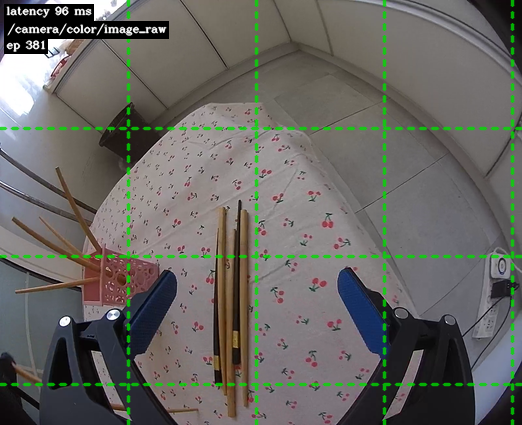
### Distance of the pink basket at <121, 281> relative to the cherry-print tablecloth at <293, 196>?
It comes to 24.1 centimeters.

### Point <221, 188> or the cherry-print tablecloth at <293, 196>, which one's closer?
The cherry-print tablecloth at <293, 196>, I think.

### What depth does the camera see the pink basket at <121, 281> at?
I'd estimate 20.2 centimeters.

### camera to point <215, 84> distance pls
Around 93.9 centimeters.

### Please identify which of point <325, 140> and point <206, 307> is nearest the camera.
Point <206, 307> is closer to the camera.

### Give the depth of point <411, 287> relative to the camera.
32.3 centimeters.

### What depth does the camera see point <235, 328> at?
It's 19.1 centimeters away.

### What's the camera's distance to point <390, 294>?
14.9 centimeters from the camera.

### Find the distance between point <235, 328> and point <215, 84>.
~115.7 centimeters

